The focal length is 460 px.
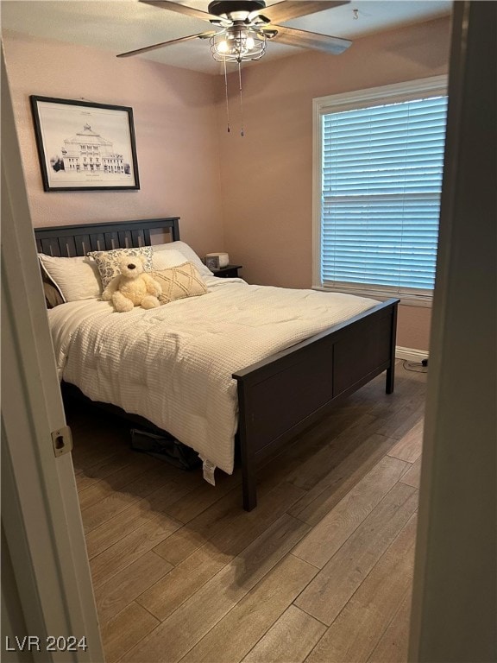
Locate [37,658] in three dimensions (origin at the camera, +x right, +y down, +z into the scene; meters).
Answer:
(-0.48, 0.75, 1.04)

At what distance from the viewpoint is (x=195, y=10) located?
210 cm

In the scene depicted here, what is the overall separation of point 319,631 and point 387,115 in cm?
357

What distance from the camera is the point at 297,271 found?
452cm

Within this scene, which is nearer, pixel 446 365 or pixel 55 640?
pixel 446 365

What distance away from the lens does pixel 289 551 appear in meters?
1.96

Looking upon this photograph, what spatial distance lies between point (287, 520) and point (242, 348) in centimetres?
84

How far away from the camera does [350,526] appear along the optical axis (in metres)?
2.10

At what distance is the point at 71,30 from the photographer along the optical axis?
10.5 feet

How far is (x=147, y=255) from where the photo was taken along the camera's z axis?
11.7 ft

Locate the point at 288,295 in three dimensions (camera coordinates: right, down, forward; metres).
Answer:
(0.29, -0.26, 3.30)

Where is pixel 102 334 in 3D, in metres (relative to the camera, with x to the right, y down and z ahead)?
(-0.87, 0.02, 2.72)

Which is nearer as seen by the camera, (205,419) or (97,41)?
(205,419)

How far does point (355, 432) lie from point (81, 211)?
2.76 metres

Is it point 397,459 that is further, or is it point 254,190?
point 254,190

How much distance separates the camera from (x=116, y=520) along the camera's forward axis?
2.18m

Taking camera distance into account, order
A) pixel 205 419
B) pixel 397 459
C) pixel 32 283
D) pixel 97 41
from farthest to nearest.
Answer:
pixel 97 41 > pixel 397 459 > pixel 205 419 > pixel 32 283

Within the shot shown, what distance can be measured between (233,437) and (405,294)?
2.43m

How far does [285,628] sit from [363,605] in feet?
1.02

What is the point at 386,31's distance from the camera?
11.4 ft

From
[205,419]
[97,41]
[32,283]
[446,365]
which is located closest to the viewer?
[446,365]

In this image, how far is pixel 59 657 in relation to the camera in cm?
105

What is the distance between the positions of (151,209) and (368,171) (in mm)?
1977
